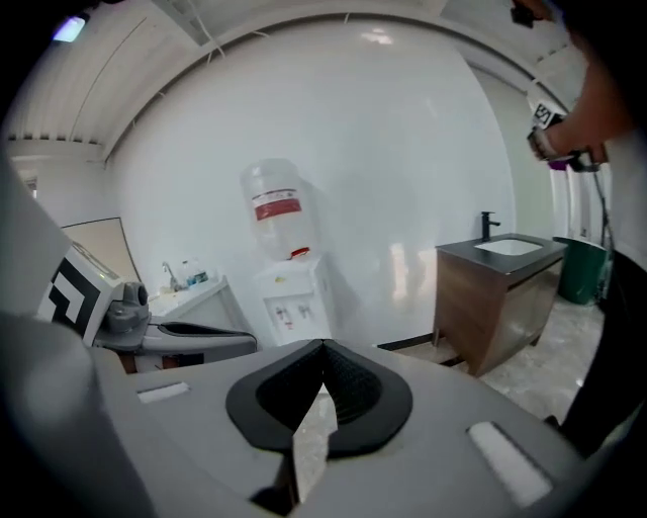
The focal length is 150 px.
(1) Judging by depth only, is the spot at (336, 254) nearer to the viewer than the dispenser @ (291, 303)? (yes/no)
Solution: No.
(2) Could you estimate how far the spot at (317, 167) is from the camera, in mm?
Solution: 706 millimeters.
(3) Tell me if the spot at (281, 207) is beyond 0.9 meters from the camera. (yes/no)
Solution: No.
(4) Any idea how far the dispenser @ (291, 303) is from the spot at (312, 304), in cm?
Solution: 10.0 centimeters.
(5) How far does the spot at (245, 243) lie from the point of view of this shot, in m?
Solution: 0.843 meters.
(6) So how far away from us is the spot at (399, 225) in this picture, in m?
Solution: 0.754 meters.
